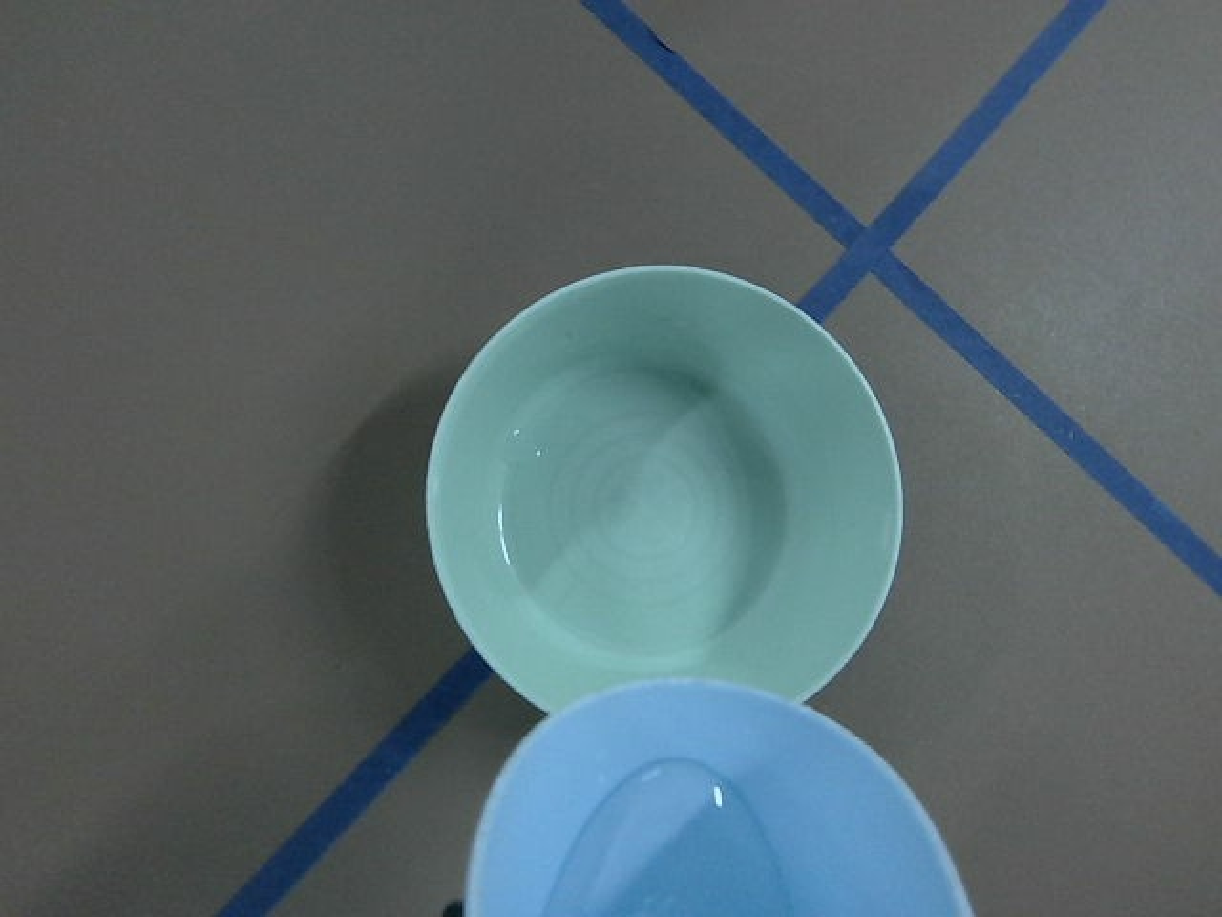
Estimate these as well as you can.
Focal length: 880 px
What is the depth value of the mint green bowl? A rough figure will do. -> approx. 262 mm
